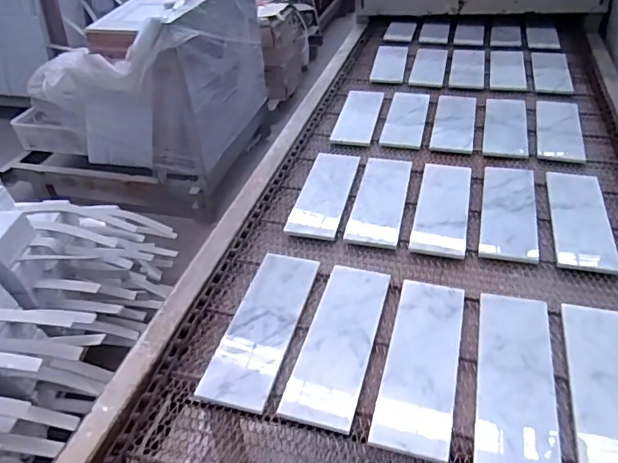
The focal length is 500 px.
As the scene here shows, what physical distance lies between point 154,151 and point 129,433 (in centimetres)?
183.3

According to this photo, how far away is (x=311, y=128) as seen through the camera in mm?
1435

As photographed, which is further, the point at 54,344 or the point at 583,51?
the point at 583,51

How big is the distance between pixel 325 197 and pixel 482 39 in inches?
54.93

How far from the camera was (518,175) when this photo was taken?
1.172 m

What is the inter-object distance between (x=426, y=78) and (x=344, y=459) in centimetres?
142.1

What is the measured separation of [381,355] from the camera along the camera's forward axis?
787 millimetres

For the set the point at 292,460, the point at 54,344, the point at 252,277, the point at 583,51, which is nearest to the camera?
the point at 292,460

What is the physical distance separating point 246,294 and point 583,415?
55.3 cm

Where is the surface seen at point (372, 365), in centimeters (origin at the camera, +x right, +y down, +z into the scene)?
(9.8, 20.7, 77.3)

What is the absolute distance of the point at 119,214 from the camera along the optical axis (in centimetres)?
185.7

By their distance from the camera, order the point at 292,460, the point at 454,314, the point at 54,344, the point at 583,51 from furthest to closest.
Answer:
the point at 583,51
the point at 54,344
the point at 454,314
the point at 292,460

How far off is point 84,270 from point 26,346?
342 millimetres

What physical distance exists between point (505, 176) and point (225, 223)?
0.659m

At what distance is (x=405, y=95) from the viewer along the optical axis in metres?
1.579

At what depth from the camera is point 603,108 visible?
1581mm

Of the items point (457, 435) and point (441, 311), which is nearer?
point (457, 435)

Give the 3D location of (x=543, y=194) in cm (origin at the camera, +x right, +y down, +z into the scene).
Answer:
(54.0, -8.5, 114.7)

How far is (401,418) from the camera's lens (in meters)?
0.697

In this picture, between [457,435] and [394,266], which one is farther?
[394,266]

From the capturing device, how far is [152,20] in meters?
1.953

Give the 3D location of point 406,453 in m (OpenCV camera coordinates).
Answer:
(0.128, 0.292, 0.655)

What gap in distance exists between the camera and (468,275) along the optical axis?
0.937m
